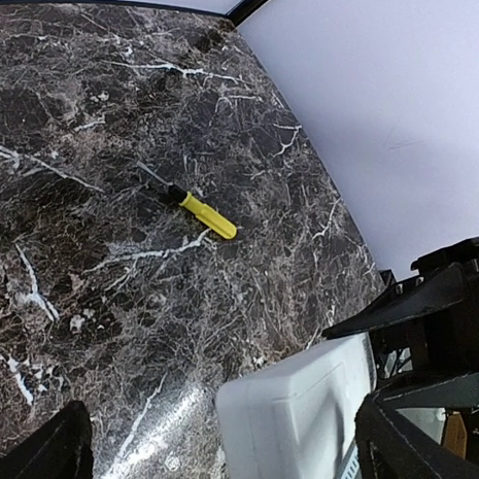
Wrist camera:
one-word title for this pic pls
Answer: Workspace
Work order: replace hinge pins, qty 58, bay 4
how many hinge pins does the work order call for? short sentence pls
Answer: The work order calls for 58 hinge pins.
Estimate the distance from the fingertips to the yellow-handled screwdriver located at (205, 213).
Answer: 12.7 inches
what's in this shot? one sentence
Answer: A screwdriver with a yellow handle lies on a dark marble-patterned surface with white veins, with a white object and black gripper parts in the foreground.
